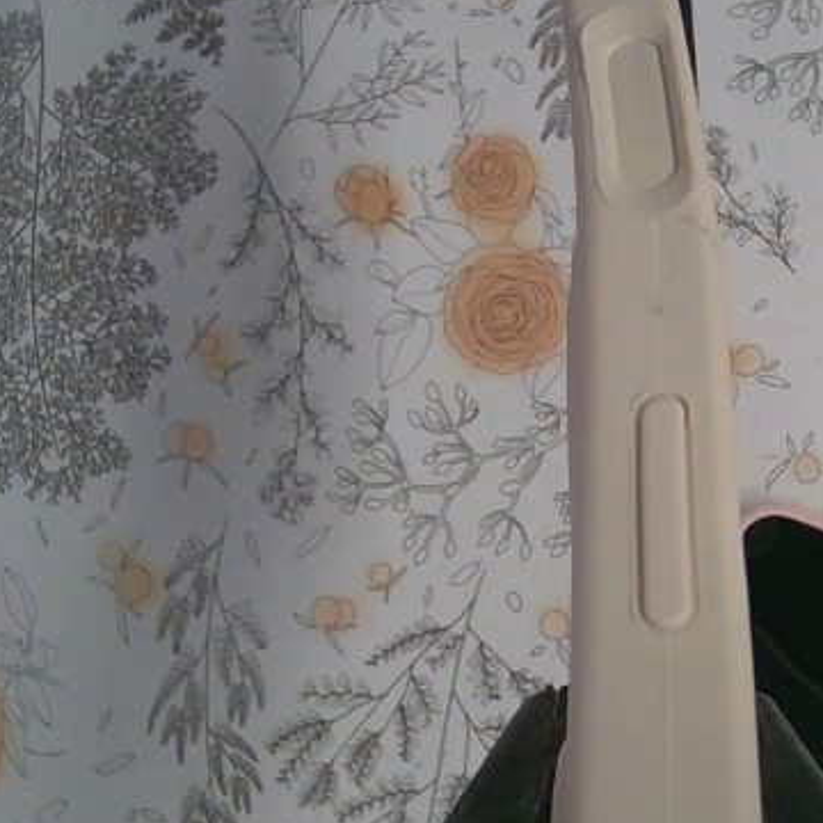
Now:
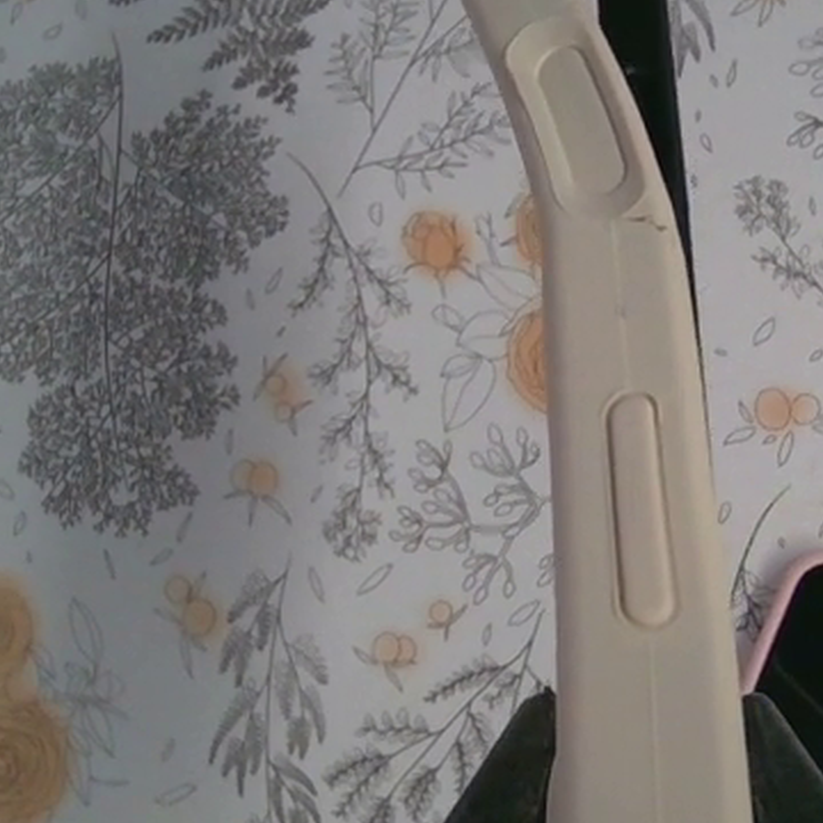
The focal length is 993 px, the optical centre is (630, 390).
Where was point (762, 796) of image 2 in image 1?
on the gripper
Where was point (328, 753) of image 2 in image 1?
[268, 719]
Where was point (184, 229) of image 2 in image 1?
[110, 187]
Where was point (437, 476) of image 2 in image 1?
[374, 435]
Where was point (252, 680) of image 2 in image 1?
[190, 646]
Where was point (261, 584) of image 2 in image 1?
[197, 549]
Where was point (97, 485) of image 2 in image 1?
[27, 452]
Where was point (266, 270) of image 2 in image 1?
[196, 228]
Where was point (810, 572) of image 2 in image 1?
[755, 525]
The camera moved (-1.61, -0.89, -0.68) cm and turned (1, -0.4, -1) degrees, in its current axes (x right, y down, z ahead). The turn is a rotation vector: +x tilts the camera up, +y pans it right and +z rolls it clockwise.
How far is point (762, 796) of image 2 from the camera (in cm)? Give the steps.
In image 1: it moves with the camera, so can't triangulate
Depth by eye: about 7.4 cm
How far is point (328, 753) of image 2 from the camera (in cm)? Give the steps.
In image 1: (268, 719)
Lens distortion: small
Without the rotation = (268, 719) rotated by (-1, 0.4, 1) degrees = (268, 731)
Parallax in x = 268 - 328 = -60 px
Pixels from centre = 268 - 630 = -362 px
Depth = (focal length * move right - pixels from centre * move ahead) / parallax = (993 * (-1.61) - (-362) * (-0.68)) / (-60) = (-1598.73 - 246.16) / (-60) = -1844.89 / (-60) = 30.7 cm
